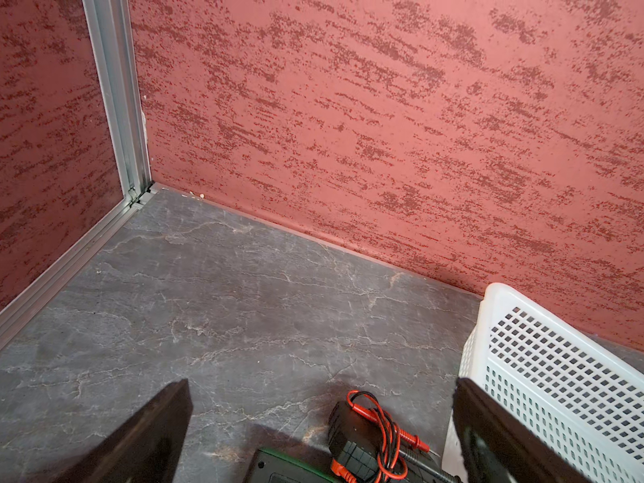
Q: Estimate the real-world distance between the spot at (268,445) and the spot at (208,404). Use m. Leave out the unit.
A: 0.072
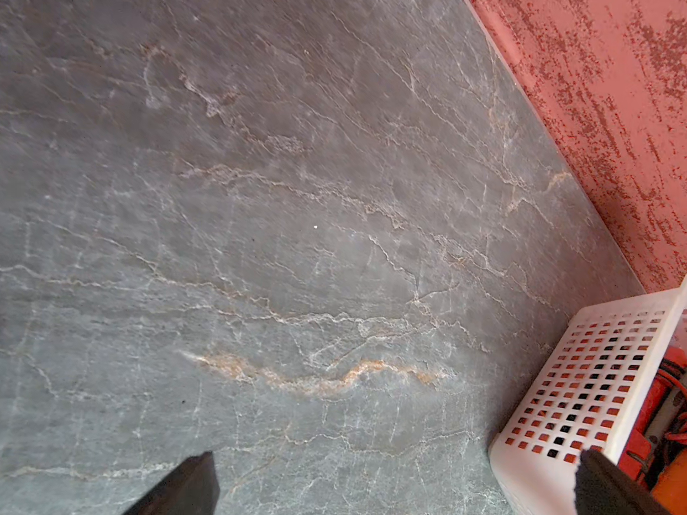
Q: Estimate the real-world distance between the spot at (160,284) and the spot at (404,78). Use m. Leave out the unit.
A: 0.195
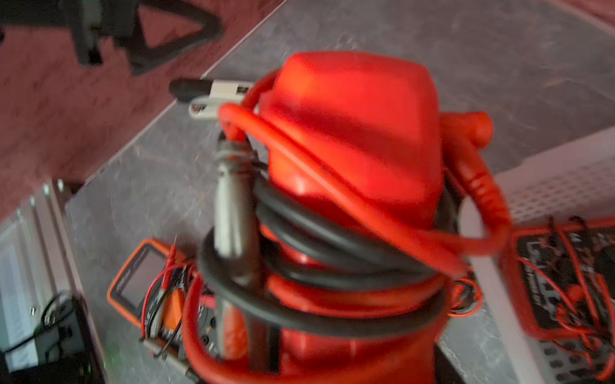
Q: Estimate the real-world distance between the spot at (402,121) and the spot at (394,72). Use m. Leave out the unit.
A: 0.012
